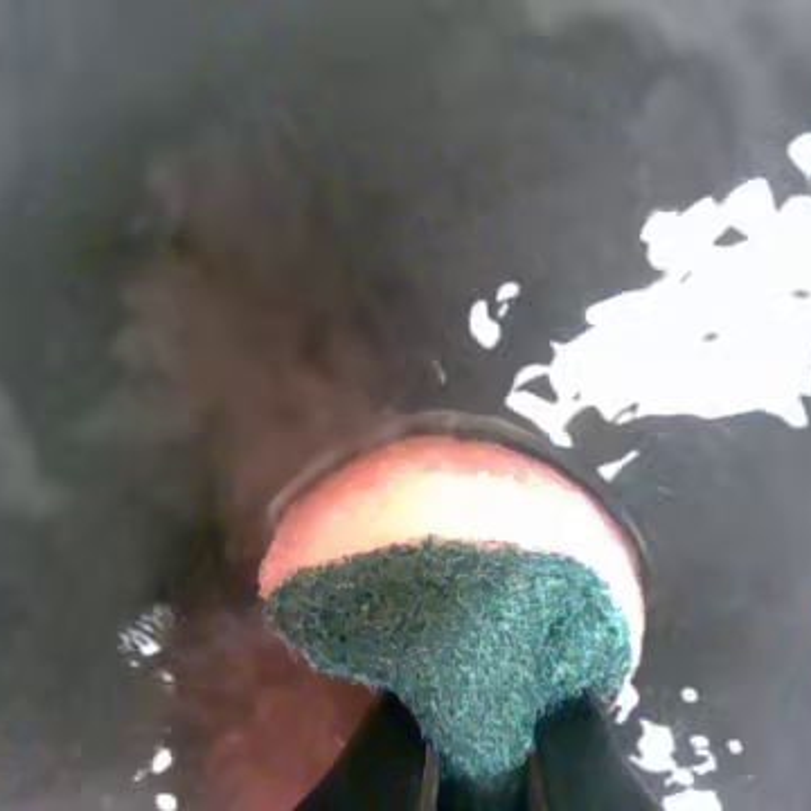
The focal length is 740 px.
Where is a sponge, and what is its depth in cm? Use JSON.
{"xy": [449, 589], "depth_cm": 7.0}
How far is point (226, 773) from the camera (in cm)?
9.2
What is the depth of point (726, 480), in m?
0.092
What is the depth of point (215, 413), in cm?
8.9
